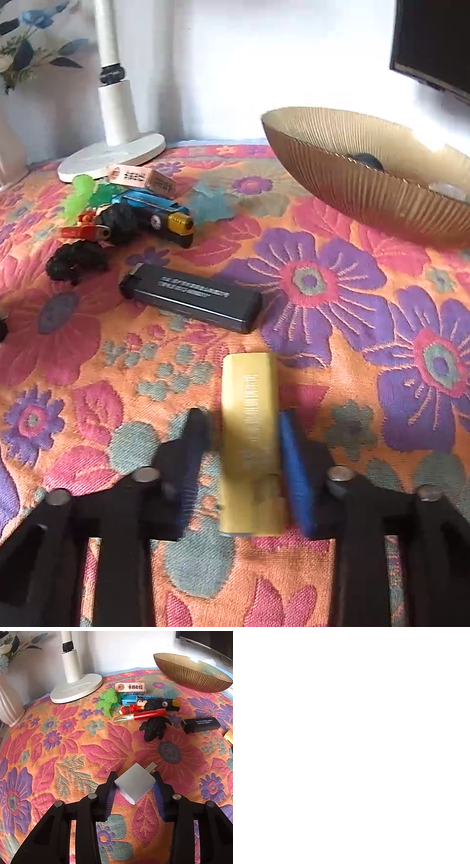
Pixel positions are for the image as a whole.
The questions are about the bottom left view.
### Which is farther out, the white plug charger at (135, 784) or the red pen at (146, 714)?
the red pen

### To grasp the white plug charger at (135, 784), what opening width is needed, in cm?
about 2.8 cm

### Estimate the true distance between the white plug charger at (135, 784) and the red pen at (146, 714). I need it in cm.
about 9.7 cm

